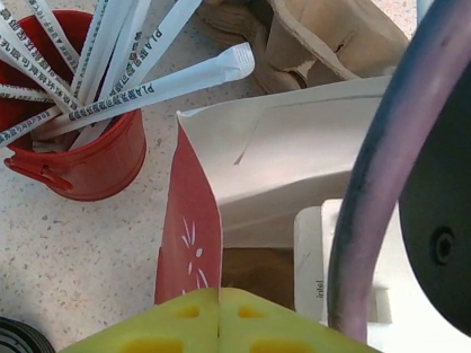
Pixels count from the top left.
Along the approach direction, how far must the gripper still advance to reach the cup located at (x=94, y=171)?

Around 17.6 cm forward.

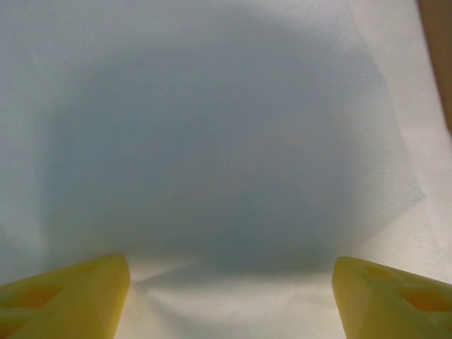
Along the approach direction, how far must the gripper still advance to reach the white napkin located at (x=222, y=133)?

Around 1.6 cm forward.

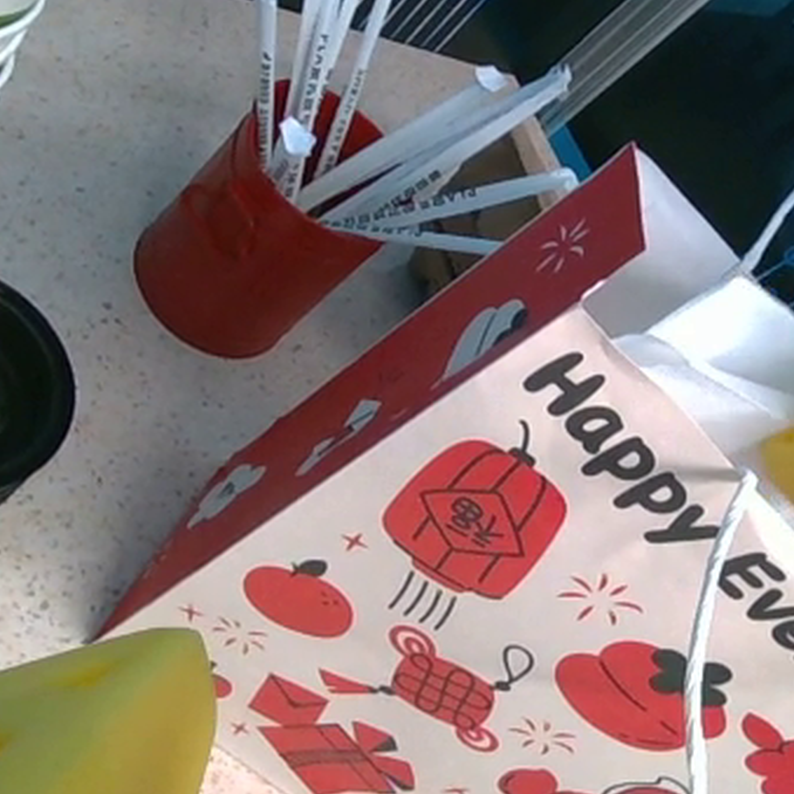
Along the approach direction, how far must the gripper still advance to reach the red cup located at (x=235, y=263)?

Around 32.4 cm forward.

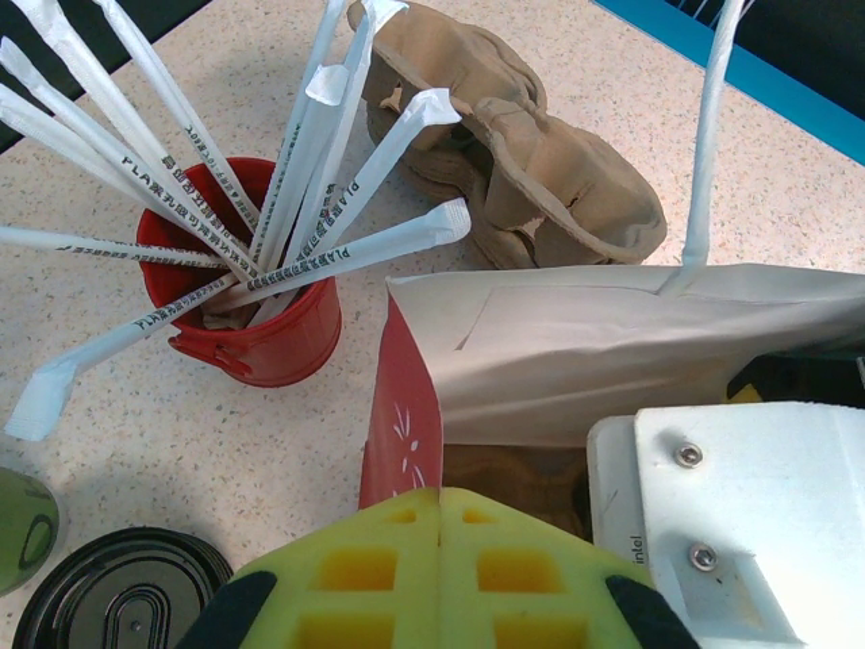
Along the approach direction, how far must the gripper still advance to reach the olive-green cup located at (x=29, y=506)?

Around 12.5 cm forward.

